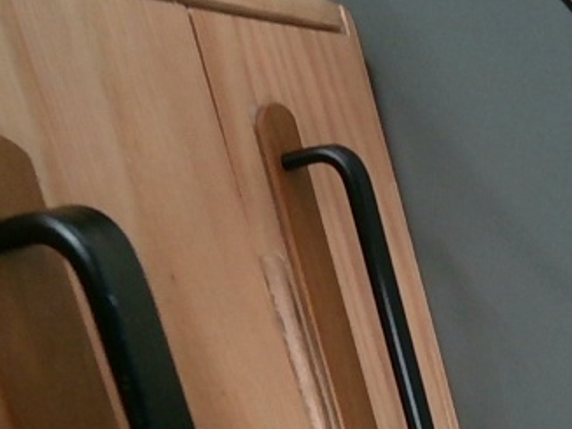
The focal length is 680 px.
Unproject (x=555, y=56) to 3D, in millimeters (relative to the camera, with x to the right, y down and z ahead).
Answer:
(141, -82, 346)

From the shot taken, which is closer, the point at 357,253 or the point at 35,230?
the point at 35,230

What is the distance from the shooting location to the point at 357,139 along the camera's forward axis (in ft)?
1.184

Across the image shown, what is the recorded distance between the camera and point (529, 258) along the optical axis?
1.214ft

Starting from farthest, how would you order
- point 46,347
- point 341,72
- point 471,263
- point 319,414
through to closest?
point 471,263
point 341,72
point 319,414
point 46,347

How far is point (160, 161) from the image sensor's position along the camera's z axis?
8.50 inches

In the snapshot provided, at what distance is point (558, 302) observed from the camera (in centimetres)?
36.5

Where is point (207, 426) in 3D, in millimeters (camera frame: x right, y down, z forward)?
(-24, 65, 205)

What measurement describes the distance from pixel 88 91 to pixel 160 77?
3.5cm

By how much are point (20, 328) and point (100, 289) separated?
1.15 inches

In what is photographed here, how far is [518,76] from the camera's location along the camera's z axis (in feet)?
1.170

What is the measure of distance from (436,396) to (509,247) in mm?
98

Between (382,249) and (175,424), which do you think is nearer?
(175,424)

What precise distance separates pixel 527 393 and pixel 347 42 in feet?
0.749

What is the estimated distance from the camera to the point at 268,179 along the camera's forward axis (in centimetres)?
27.2

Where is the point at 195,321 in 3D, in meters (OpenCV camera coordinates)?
(-0.028, 0.034, 0.213)

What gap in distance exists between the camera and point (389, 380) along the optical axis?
313 millimetres

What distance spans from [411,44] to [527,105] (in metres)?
0.074

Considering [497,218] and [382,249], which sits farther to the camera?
[497,218]

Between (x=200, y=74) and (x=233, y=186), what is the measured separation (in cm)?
4.2

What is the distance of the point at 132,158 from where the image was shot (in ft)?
0.674

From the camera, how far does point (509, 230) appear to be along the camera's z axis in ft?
1.223

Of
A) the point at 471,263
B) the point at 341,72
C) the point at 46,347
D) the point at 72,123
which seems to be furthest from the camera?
the point at 471,263
